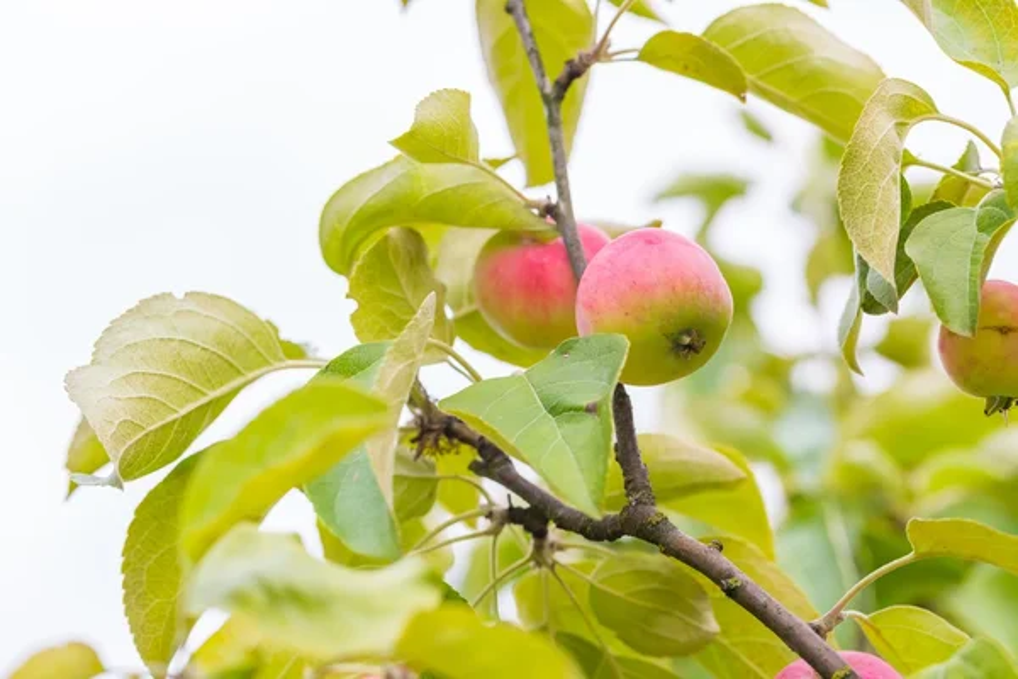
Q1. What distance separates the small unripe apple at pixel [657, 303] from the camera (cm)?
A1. Around 62.6 centimetres

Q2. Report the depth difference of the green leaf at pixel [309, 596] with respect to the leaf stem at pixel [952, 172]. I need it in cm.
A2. Around -20.0 centimetres

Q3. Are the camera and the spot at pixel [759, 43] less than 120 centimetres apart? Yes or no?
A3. Yes

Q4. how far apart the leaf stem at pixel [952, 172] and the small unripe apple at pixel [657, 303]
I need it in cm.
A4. Around 11.2 centimetres

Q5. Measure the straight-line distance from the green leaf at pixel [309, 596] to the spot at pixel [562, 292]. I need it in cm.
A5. Around 28.2 centimetres

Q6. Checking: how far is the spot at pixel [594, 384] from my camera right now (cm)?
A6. Around 57.2 centimetres

